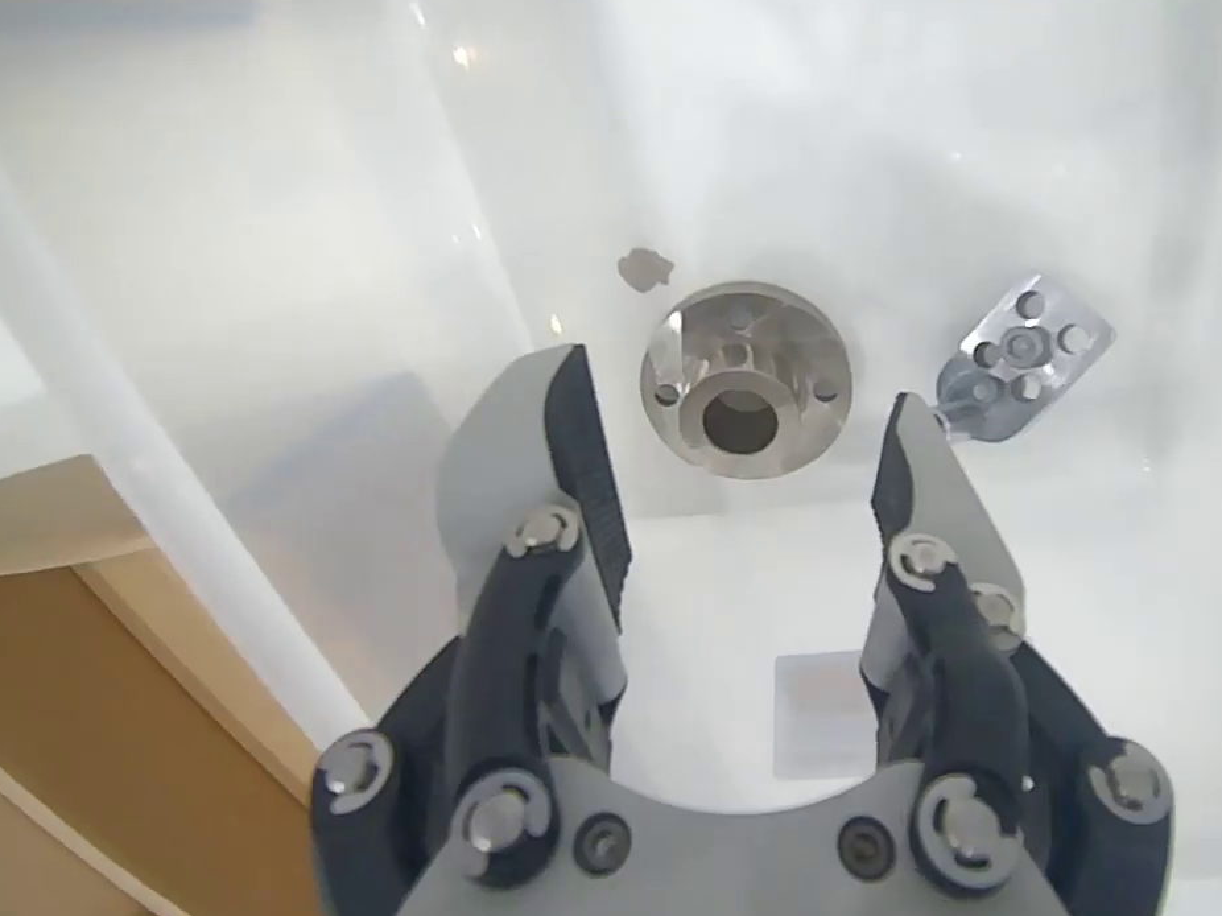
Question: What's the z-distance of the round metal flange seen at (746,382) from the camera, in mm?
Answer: about 148 mm

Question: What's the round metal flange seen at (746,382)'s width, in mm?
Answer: about 51 mm

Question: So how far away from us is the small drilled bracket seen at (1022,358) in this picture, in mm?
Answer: about 154 mm

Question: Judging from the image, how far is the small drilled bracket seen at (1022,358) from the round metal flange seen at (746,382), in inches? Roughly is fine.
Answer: about 3 in

